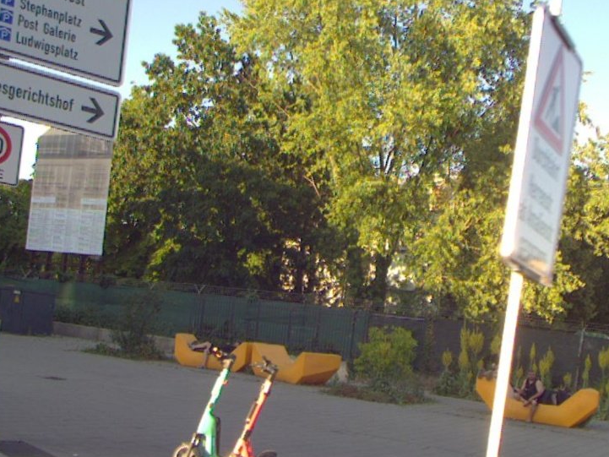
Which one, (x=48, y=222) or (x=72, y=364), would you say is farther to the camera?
(x=48, y=222)

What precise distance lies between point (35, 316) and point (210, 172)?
1362 centimetres

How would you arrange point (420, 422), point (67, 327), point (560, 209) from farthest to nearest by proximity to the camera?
point (67, 327), point (420, 422), point (560, 209)

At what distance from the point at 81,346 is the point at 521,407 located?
50.6 ft

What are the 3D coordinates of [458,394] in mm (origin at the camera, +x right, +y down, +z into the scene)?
(4668, 4862, 25126)

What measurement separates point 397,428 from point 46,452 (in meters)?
8.63

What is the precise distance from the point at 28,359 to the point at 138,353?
570 cm

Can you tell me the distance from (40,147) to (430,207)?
73.4 feet

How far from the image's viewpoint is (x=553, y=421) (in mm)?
19824

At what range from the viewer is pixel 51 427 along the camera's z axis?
9912mm

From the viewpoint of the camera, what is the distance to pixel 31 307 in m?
31.1

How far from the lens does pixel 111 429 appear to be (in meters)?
10.5

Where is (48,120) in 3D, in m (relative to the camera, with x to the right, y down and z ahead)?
(-2.60, -1.04, 8.61)

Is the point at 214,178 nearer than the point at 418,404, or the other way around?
the point at 418,404

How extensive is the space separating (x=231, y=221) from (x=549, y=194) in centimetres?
3890

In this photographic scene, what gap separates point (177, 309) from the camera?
33.9 meters

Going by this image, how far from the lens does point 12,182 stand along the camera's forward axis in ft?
27.6

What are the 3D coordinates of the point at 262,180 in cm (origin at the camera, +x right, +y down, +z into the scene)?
(-220, -226, 4297)

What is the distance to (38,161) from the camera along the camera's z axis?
41.2 m

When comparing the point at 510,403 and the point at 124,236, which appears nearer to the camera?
the point at 510,403

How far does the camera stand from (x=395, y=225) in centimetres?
4137

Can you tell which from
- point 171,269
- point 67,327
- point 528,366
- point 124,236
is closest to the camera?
point 528,366

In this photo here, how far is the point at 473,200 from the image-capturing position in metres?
40.1
